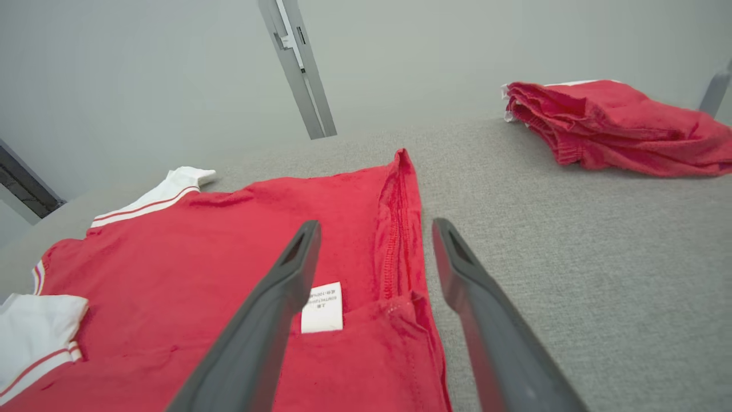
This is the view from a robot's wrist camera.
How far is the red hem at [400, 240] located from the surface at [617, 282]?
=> Around 138 mm
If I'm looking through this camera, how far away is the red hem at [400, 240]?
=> Around 215 mm
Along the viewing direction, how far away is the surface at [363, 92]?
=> Around 695 mm
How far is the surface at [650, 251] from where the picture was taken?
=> Around 176 mm
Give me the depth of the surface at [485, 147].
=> Around 310 mm
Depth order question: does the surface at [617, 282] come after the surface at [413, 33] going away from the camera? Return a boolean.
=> False
